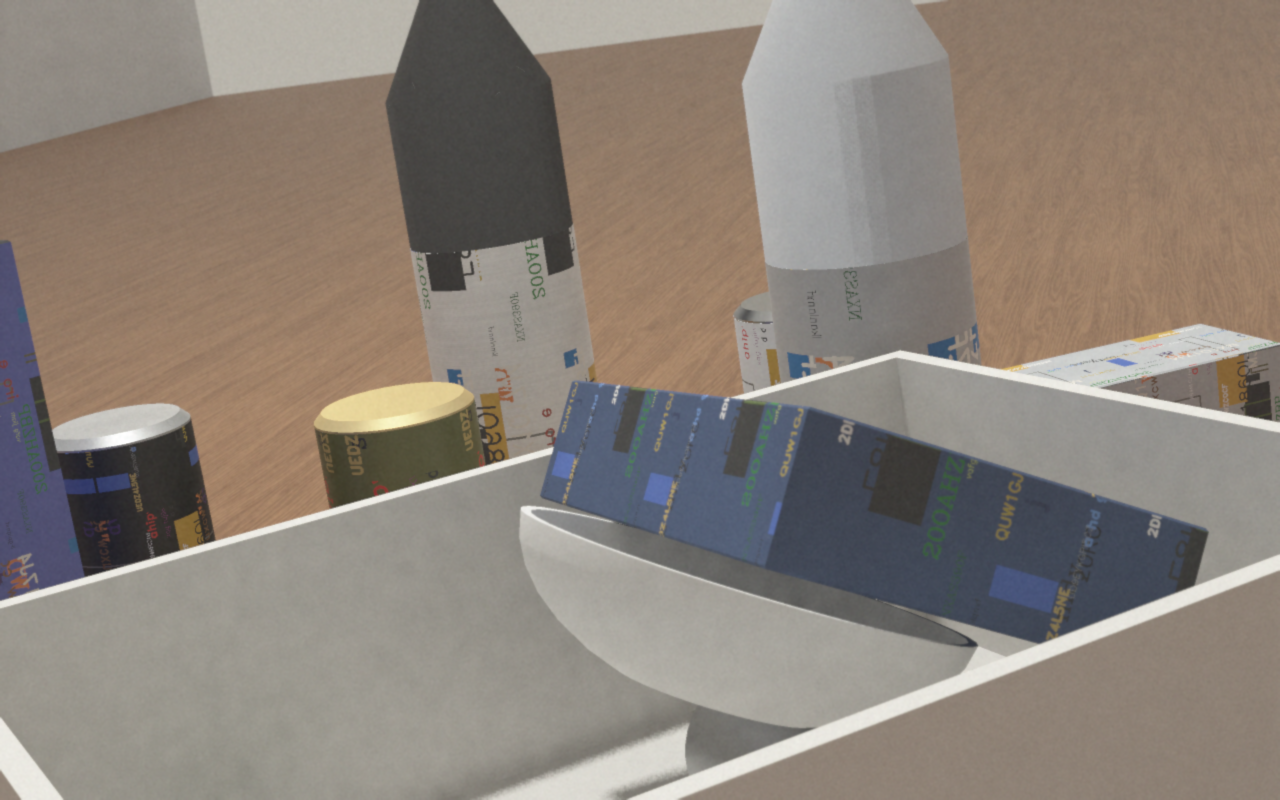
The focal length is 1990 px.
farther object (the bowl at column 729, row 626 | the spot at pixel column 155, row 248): the spot at pixel column 155, row 248
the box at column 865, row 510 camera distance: 521 mm
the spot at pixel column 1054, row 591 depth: 540 mm
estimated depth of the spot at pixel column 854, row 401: 802 mm
